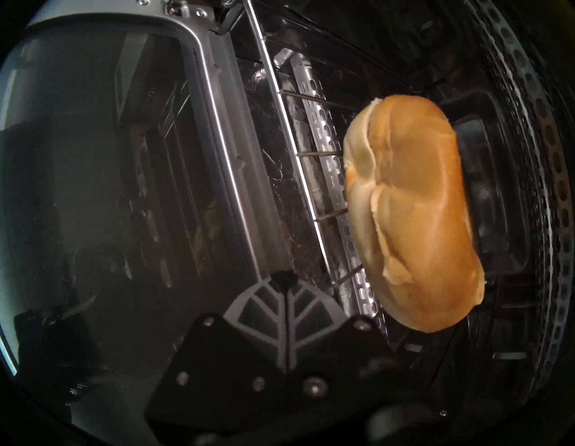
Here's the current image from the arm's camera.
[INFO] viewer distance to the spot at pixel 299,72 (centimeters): 18.1
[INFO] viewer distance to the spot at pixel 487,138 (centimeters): 25.1
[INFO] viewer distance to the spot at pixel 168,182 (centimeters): 15.8
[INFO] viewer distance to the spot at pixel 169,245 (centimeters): 15.2
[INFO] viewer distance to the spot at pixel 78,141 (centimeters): 12.3
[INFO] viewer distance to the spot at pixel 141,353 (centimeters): 12.9
